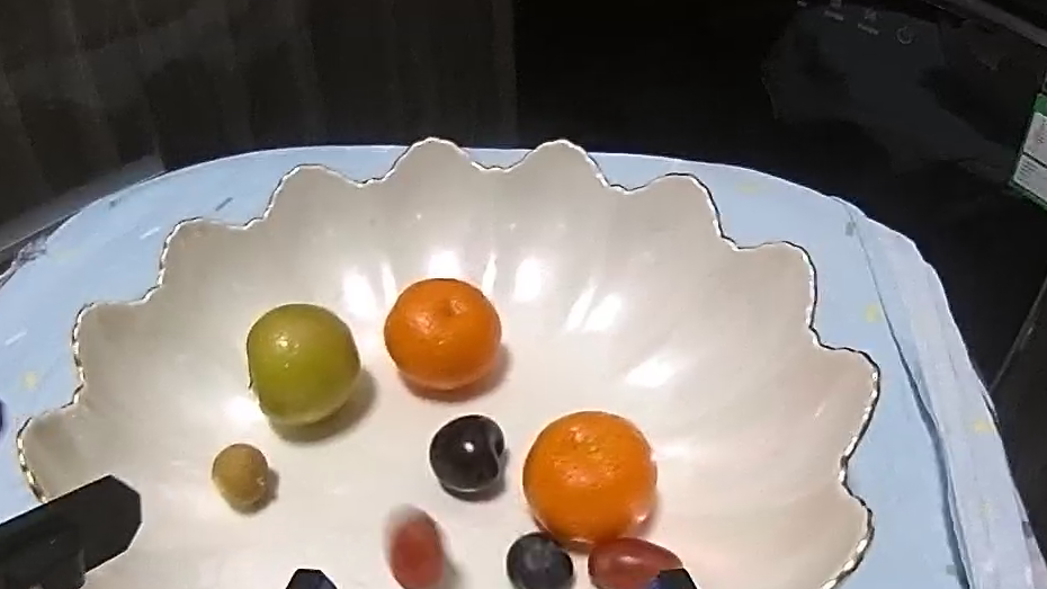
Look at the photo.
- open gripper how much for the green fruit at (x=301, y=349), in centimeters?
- 4.3 cm.
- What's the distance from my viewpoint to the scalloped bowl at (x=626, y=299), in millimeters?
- 288 mm.
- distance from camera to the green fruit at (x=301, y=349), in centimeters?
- 25.1 cm.
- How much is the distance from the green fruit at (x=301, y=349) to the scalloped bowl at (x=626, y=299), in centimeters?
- 13.5 cm.
